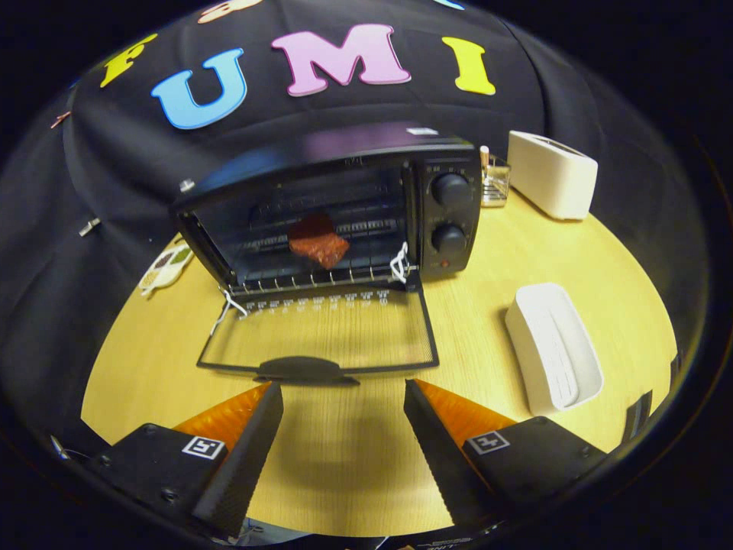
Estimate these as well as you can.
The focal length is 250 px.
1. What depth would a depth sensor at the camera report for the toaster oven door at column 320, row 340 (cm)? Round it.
From the viewpoint of this photo, the toaster oven door at column 320, row 340 is 28 centimeters away.
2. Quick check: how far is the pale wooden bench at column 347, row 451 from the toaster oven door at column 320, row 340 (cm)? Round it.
The vector from the pale wooden bench at column 347, row 451 to the toaster oven door at column 320, row 340 has a length of 15 centimeters.
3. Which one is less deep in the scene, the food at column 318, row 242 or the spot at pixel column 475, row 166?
Comparing the food at column 318, row 242 with the spot at pixel column 475, row 166, the nearer to the camera is the spot at pixel column 475, row 166.
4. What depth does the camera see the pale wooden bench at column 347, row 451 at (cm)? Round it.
The z-distance from the camera to the pale wooden bench at column 347, row 451 is 17 centimeters.
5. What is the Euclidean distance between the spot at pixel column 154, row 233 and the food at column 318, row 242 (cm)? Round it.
Taking depth into account, the spot at pixel column 154, row 233 and the food at column 318, row 242 are 82 centimeters apart.
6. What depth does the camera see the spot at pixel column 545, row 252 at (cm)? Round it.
The depth of the spot at pixel column 545, row 252 is 32 centimeters.
